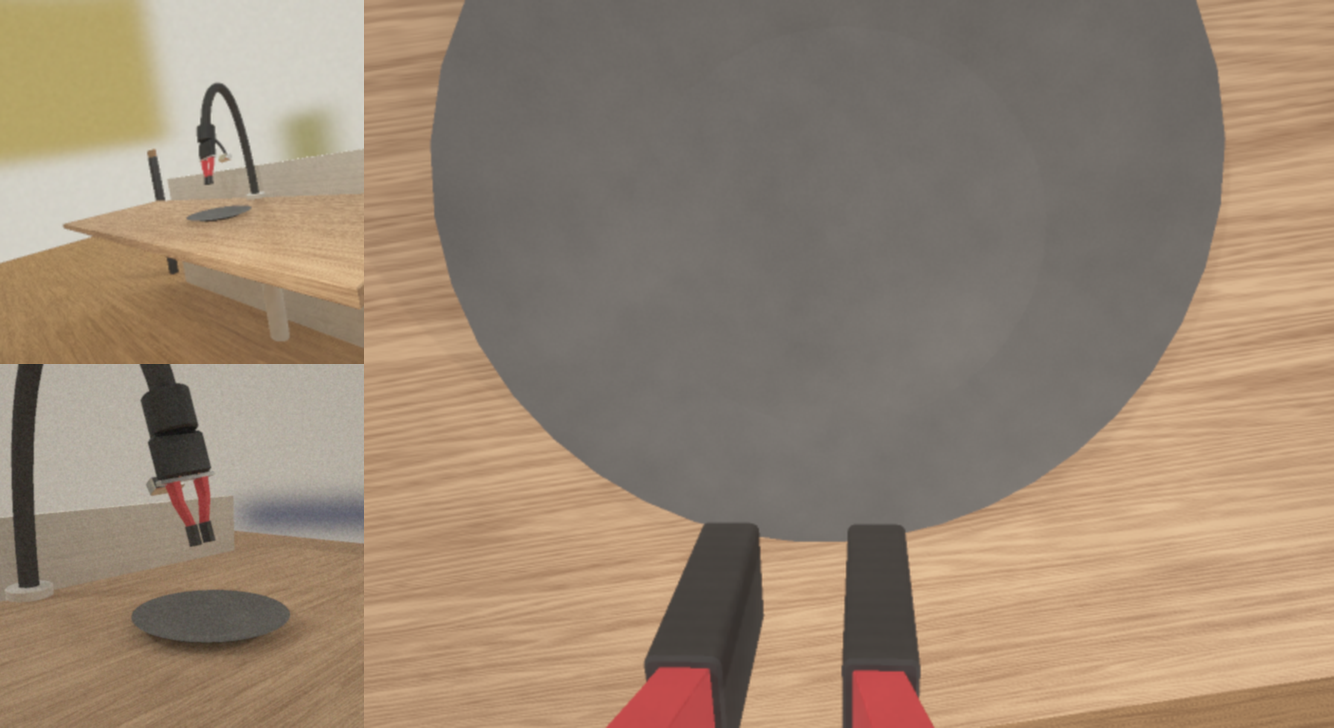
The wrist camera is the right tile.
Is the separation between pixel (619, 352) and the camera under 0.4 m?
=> Yep
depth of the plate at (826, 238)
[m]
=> Looks like 0.202 m.
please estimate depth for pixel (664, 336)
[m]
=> Roughly 0.216 m.
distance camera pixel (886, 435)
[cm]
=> Somewhere near 24.5 cm.
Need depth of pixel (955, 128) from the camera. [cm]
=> About 18.8 cm from the camera.
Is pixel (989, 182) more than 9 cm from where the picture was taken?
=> Yep
